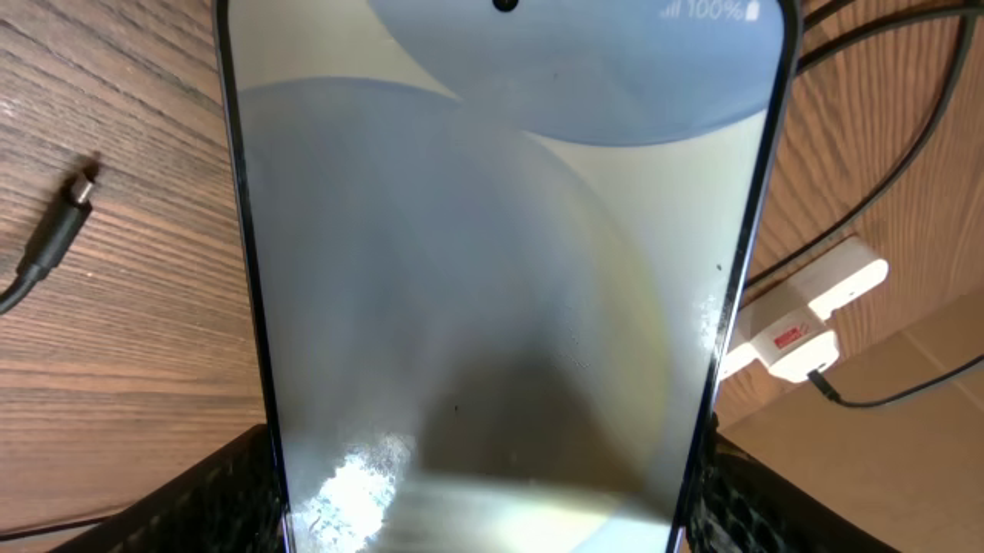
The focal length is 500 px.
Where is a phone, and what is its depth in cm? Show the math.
Position in the image: (503, 151)
Edges: (249, 275), (743, 275)
Size in pixels = 743 - 249 = 494 px
Physical size ~ 7.0 cm
Distance = focal length * physical size / size in pixels = 500 * 7.0 / 494 = 7.1 cm
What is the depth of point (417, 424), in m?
0.080
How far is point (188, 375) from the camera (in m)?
0.212
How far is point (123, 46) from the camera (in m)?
0.115
